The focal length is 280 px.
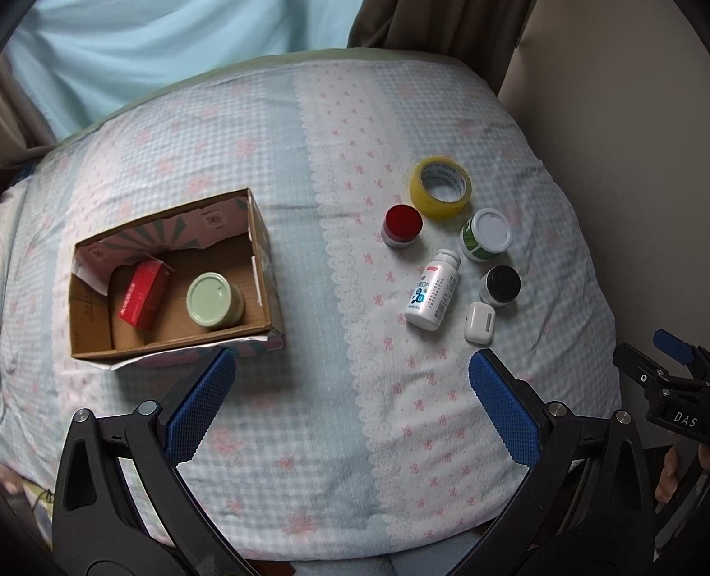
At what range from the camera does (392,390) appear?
0.34 m

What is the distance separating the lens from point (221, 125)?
430 millimetres

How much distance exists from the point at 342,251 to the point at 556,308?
368 mm

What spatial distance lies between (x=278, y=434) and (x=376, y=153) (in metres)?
0.46

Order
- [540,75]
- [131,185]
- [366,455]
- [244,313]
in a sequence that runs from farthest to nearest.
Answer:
1. [540,75]
2. [131,185]
3. [244,313]
4. [366,455]

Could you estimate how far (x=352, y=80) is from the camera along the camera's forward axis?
48.1 centimetres

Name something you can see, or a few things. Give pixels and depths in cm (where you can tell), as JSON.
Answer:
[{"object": "cardboard box", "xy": [263, 247]}, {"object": "green-lidded jar", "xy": [211, 299], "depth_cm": 31.2}]

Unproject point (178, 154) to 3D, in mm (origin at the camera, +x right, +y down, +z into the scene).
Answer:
(-338, -249, 407)

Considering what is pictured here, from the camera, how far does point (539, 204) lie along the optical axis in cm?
42.9

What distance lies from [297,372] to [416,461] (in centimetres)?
19.9

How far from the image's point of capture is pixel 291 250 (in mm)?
382

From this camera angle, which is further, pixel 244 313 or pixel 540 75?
pixel 540 75

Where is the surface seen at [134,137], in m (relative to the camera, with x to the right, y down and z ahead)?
(-0.512, -0.337, 0.415)

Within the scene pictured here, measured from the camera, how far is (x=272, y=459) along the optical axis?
0.30 m

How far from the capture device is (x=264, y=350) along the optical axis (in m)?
0.33

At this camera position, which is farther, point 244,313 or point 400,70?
point 400,70

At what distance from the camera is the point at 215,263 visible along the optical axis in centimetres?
36.3

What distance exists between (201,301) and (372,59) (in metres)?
0.65
